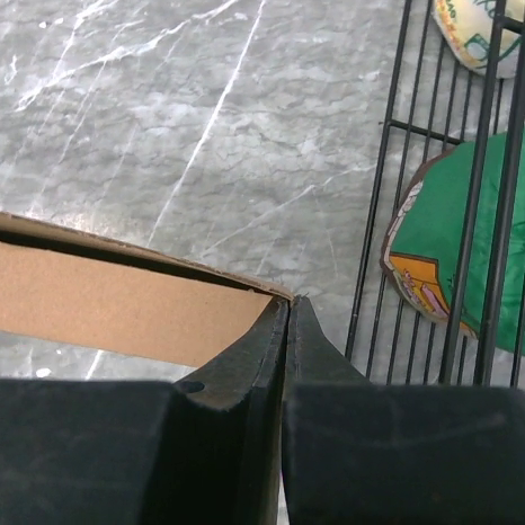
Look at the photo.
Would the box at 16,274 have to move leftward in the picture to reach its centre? no
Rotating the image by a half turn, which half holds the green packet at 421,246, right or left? left
